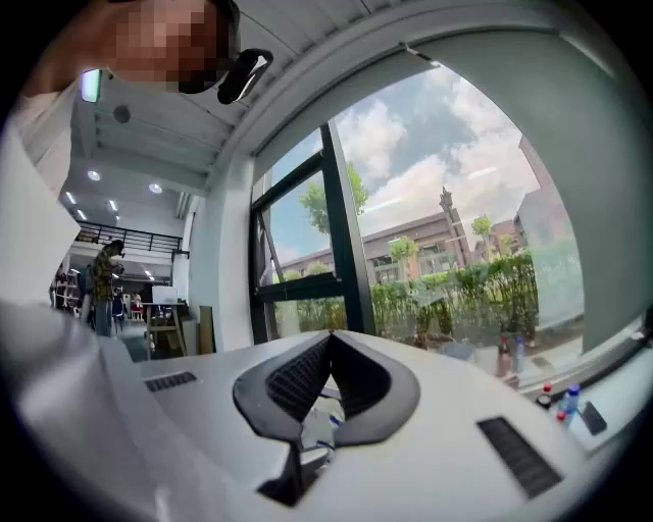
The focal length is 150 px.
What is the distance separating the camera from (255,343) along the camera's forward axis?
1057mm

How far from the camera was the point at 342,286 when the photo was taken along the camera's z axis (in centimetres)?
68.8

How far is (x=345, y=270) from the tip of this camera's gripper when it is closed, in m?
0.560

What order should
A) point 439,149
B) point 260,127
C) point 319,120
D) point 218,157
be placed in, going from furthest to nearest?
point 218,157 > point 260,127 > point 319,120 > point 439,149

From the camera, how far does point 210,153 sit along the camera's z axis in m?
1.479

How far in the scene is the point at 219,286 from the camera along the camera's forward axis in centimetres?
96.8

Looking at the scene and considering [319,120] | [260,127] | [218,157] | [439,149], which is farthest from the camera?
[218,157]

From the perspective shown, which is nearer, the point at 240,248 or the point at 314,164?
the point at 314,164

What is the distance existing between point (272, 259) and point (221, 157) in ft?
4.754

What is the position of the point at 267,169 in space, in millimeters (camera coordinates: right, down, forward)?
(-535, -740, 1143)

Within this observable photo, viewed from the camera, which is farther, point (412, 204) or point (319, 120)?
point (319, 120)

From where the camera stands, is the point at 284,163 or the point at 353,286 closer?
the point at 353,286

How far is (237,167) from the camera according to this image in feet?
4.141

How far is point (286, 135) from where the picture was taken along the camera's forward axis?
1067mm

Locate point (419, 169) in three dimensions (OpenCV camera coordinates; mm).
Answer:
(382, -379, 560)

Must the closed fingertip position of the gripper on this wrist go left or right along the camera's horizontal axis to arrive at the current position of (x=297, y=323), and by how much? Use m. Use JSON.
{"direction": "left", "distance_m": 0.232}

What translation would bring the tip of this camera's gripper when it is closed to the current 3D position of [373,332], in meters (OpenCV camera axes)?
(0.191, 0.274, 0.510)

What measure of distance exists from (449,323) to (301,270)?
846 millimetres

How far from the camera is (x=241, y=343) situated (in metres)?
0.980

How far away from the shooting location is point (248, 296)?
1.129 m

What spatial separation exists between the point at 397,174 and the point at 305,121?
869 millimetres

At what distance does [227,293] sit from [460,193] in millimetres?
1476

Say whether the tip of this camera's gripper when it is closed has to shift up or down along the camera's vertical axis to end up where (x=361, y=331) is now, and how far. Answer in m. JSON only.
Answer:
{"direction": "down", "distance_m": 0.248}

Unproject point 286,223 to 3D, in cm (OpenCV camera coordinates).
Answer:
(-34.2, -25.6, 112.7)

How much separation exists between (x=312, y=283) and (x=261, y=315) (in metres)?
0.694

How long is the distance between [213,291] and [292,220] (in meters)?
0.857

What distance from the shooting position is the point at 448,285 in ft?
1.721
